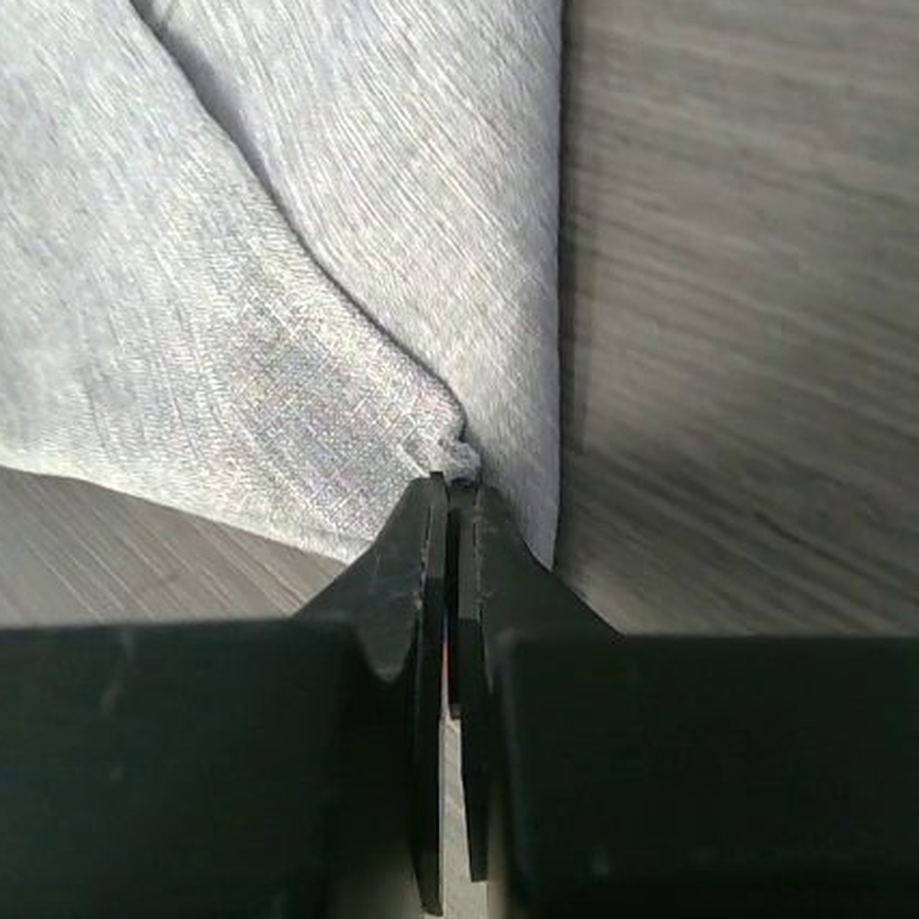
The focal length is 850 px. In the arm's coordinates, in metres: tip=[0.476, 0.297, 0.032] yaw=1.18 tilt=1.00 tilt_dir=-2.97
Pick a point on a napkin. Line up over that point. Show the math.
Napkin: at (214, 209)
Going straight down, the gripper lands at: (496, 494)
Gap right in the picture ≈ -0.069 m
Gap up in the picture ≈ 0.057 m
Picture right, in the arm's axes = (cos(yaw), sin(yaw)) = (cos(1.18), sin(1.18)) = (0.381, 0.925)
Picture up, in the arm's axes = (-sin(yaw), cos(yaw)) = (-0.925, 0.381)
Move = gap right × picture right + gap up × picture up = -0.069 × (0.381, 0.925) + 0.057 × (-0.925, 0.381) = (-0.079, -0.042) m
New position = tip + move = (0.476, 0.297) + (-0.079, -0.042) = (0.397, 0.255) m
Distance to move = √((-0.079)² + (-0.042)²) = 0.089 m
Lined up to begin with (within 0.02 m)? 0.089 ≥ 0.02, so no
